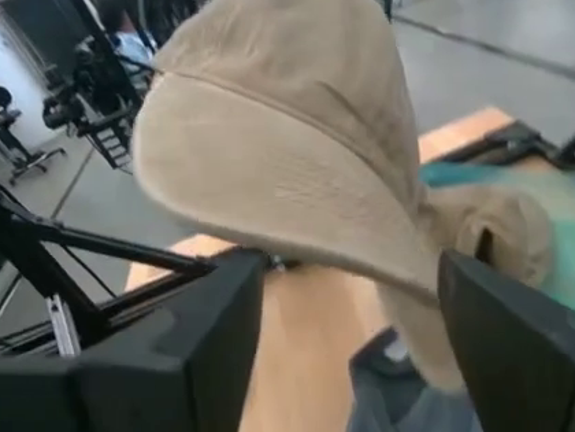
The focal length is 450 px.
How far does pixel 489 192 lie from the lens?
47.0 centimetres

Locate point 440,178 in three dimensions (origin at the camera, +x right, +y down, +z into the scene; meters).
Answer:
(0.213, -0.052, 0.611)

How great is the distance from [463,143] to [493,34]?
3.072m

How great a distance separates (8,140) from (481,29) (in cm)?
440.1

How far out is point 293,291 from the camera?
642mm

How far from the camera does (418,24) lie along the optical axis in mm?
4151

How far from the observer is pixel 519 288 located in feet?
0.275

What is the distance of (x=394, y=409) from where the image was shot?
0.424 meters

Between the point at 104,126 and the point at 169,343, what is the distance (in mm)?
2107

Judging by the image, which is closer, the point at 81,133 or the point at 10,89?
the point at 81,133

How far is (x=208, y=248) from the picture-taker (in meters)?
0.811

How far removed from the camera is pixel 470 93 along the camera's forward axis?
8.903ft

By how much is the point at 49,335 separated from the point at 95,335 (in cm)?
11.6

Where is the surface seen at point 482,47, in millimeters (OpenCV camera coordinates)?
(1437, -1240, 3173)

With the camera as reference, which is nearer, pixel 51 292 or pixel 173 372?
pixel 173 372

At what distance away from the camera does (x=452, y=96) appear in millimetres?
2769

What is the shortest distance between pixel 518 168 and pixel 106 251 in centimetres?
60.9

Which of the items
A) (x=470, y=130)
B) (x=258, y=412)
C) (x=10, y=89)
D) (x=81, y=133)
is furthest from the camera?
(x=10, y=89)

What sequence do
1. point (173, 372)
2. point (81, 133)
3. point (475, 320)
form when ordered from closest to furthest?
1. point (173, 372)
2. point (475, 320)
3. point (81, 133)

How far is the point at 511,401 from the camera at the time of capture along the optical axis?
76mm

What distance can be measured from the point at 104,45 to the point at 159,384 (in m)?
2.249

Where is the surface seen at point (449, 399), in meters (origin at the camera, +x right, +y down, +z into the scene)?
(0.148, 0.167, 0.403)

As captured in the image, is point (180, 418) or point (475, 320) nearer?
point (180, 418)
